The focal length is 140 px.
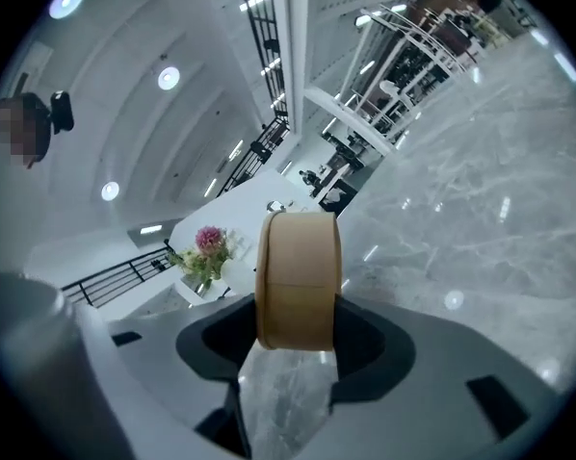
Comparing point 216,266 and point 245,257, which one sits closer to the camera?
point 216,266

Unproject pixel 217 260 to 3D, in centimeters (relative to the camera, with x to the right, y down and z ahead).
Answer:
(-16.9, 7.3, 32.7)

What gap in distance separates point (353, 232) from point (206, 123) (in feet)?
22.056

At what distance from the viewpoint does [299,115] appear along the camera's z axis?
3279 mm

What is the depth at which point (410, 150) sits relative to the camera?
0.947ft

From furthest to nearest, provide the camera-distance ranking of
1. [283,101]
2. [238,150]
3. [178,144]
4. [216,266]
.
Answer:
[238,150]
[178,144]
[283,101]
[216,266]

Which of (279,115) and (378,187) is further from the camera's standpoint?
(279,115)

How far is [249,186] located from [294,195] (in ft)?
3.769

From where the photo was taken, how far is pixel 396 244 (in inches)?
7.19

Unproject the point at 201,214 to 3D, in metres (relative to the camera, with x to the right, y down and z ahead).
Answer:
(-2.389, -0.425, 3.708)

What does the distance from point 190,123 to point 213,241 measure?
244.03 inches

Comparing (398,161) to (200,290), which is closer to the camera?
(398,161)

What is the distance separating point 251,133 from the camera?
6911 millimetres

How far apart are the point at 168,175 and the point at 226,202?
12.147ft

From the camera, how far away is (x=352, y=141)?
5.699 metres

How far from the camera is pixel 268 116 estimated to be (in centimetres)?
629.1

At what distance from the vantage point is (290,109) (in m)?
3.094

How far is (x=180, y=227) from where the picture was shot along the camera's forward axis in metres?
3.862

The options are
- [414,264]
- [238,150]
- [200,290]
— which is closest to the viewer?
[414,264]

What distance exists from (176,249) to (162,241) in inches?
118.05

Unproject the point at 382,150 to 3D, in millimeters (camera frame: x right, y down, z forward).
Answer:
(1880, -1574, 2341)

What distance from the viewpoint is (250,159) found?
5062mm

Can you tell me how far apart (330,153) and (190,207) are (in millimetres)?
7452
